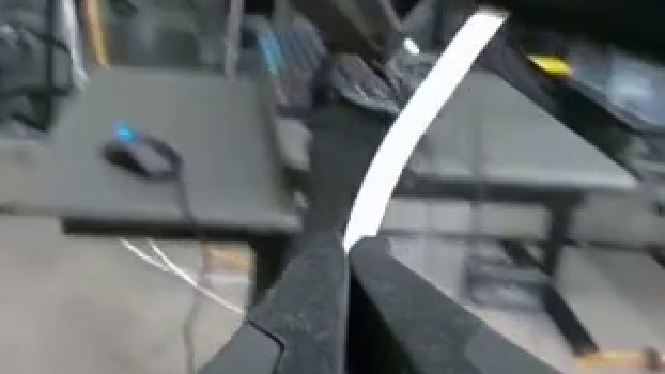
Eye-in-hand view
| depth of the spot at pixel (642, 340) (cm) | 240.9 |
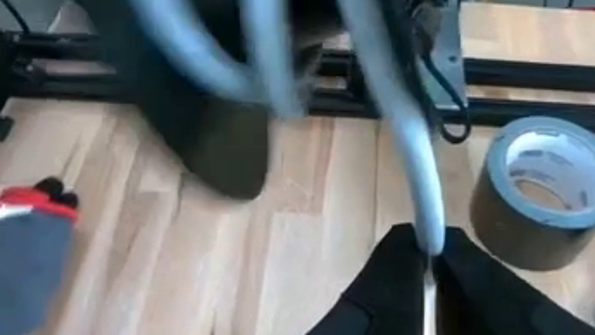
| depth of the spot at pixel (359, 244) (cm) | 46.4 |
